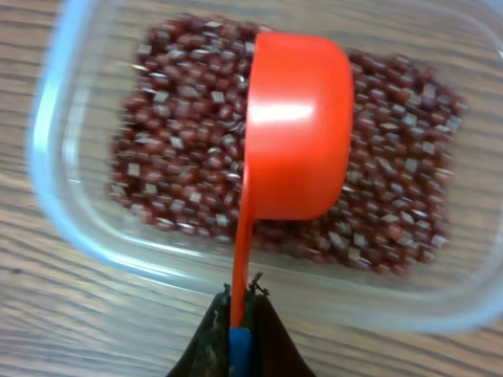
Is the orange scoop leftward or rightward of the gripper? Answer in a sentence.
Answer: In this image, the orange scoop sits on the gripper's right.
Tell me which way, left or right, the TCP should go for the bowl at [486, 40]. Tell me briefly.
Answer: The bowl is positioned to the gripper's right.
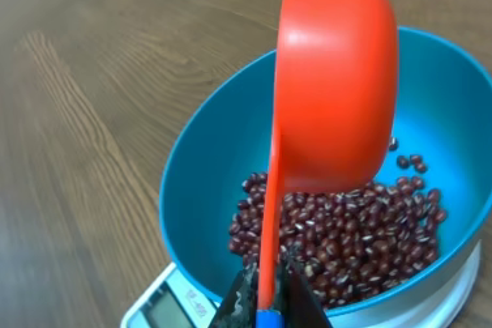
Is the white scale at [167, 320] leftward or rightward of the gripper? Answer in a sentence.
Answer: In this image, the white scale sits on the gripper's left.
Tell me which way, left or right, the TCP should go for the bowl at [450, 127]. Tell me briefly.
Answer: The bowl is positioned to the gripper's right.
